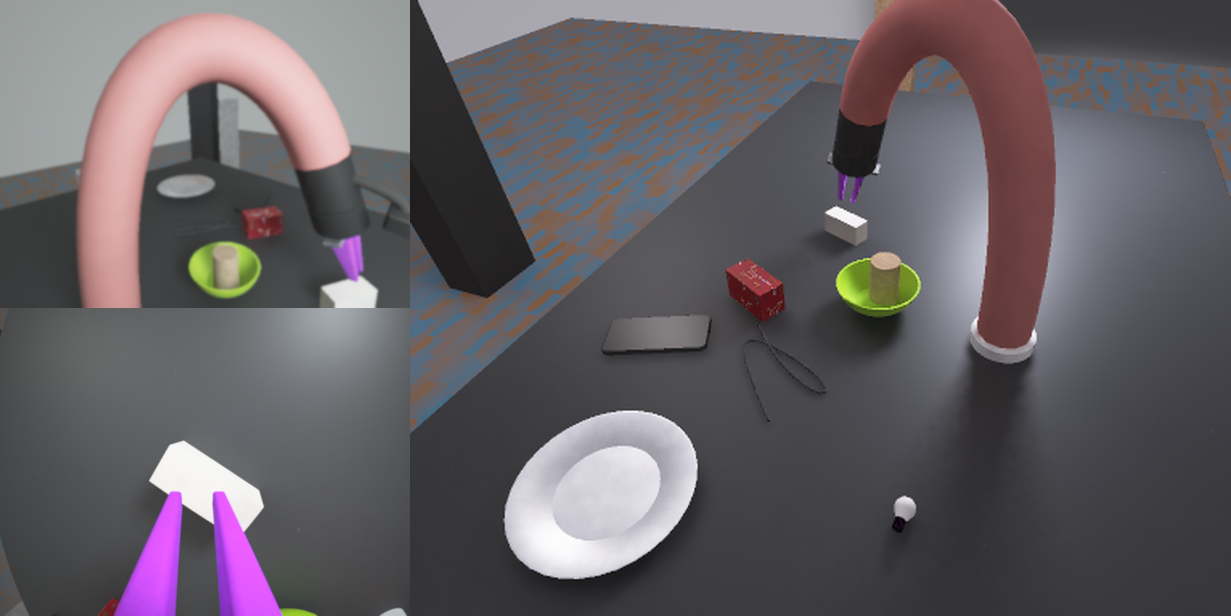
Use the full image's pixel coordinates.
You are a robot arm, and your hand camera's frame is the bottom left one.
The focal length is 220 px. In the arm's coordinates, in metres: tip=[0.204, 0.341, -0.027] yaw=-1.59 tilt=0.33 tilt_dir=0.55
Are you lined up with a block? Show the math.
Block: pixel (203, 481)
Going straight down, the gripper lands at: (205, 484)
Gap right in the image ≈ -0.002 m
Gap up in the image ≈ 0.001 m
Image right, in the arm's axes = (cos(yaw), sin(yaw)) = (cos(-1.59), sin(-1.59)) = (-0.019, -1.000)
Image up, in the arm's axes = (-sin(yaw), cos(yaw)) = (1.000, -0.019)
Move = gap right · image right + gap up · image up = -0.002 · (-0.019, -1.000) + 0.001 · (1.000, -0.019) = (0.001, 0.002) m
New position = tip + move = (0.204, 0.341) + (0.001, 0.002) = (0.205, 0.343) m
Length of the move = √(0.001² + 0.002²) = 0.002 m
Lined up (within 0.02 m)? 0.002 < 0.02, so yes
